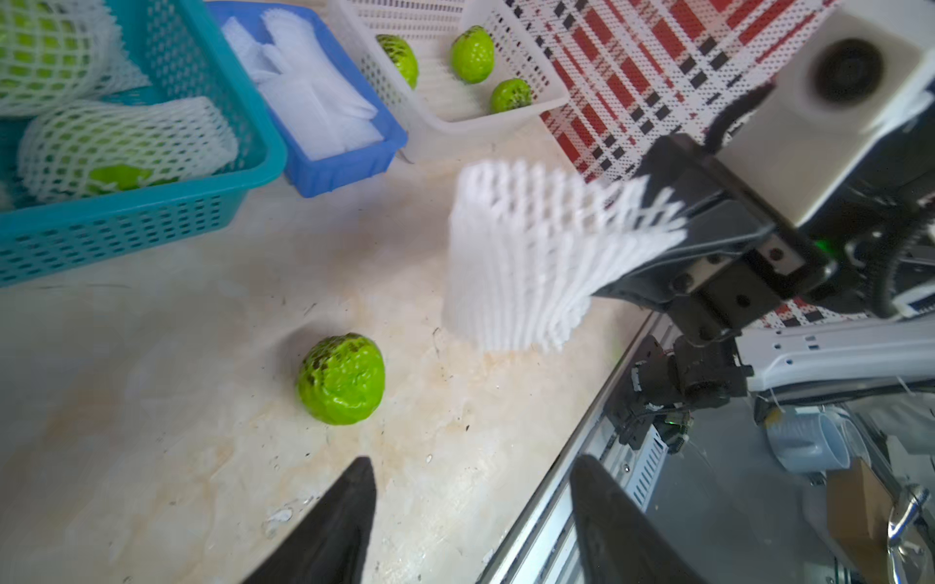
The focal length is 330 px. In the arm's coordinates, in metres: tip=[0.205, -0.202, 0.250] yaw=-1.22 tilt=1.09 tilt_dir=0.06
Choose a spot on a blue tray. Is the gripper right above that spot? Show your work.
Blue tray: pixel (344, 171)
Where the gripper would land: (337, 493)
Gap right in the picture ≈ -0.057 m (measured parallel to the ground, though from here the point appears right of the landing spot)
Gap up in the picture ≈ 0.283 m
Picture right, in the arm's axes = (cos(yaw), sin(yaw)) = (cos(-1.22), sin(-1.22)) = (0.344, -0.939)
Picture up, in the arm's axes = (-sin(yaw), cos(yaw)) = (0.939, 0.344)
Move = gap right · picture right + gap up · picture up = -0.057 · (0.344, -0.939) + 0.283 · (0.939, 0.344) = (0.246, 0.151) m
Target = tip + move = (0.205, -0.202) + (0.246, 0.151) = (0.451, -0.051) m
Length of the move = √(0.246² + 0.151²) = 0.289 m
Lined up (within 0.02 m)? 0.289 ≥ 0.02, so no
